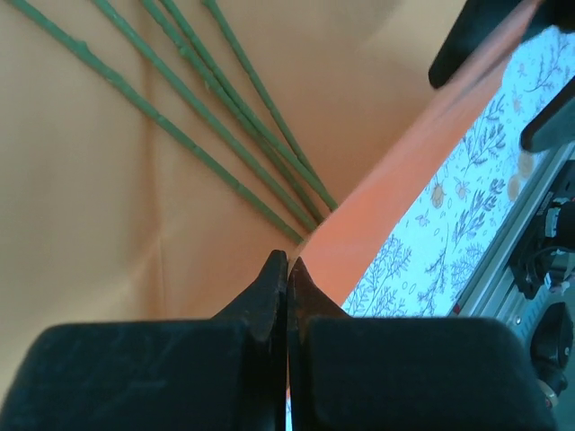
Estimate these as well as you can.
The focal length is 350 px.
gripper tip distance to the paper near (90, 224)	9.2 centimetres
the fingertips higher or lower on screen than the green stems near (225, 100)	lower
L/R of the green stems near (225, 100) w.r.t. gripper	left
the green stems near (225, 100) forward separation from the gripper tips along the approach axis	8.8 centimetres
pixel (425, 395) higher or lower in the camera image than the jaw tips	lower
